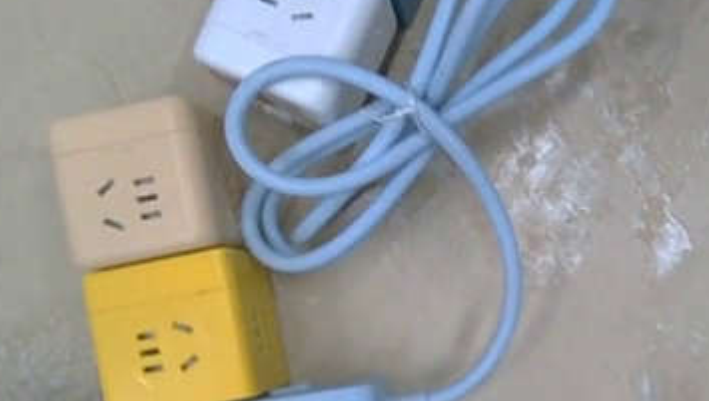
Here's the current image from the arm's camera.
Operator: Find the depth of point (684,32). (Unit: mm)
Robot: Roughly 374 millimetres
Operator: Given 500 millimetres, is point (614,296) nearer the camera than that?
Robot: Yes
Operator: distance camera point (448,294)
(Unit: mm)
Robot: Roughly 377 millimetres
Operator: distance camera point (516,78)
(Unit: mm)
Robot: Roughly 322 millimetres
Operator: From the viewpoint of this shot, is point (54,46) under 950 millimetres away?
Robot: Yes
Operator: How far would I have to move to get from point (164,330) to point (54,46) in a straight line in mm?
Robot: Roughly 159 millimetres
